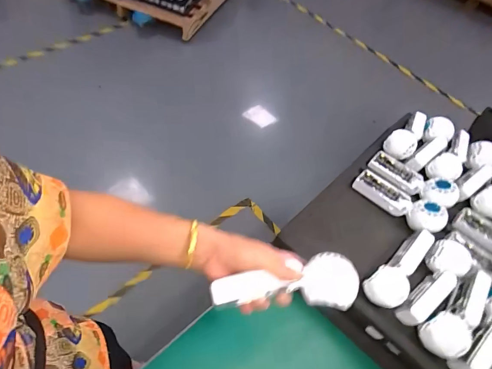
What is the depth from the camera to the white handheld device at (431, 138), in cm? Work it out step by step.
Opposite edges: (445, 117), (417, 171)
Actual span across the view ≈ 13.8 cm
Apparent span = √((445 - 417)² + (171 - 117)²) = 61 px
Focal length ≈ 310 px
Depth = focal length · actual span / apparent span = 310 · 13.8 / 61 = 70.1 cm
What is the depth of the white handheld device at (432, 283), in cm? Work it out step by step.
Opposite edges: (461, 245), (400, 321)
Actual span across the view ≈ 16.7 cm
Apparent span = √((461 - 400)² + (321 - 245)²) = 97 px
Depth = focal length · actual span / apparent span = 310 · 16.7 / 97 = 53.4 cm
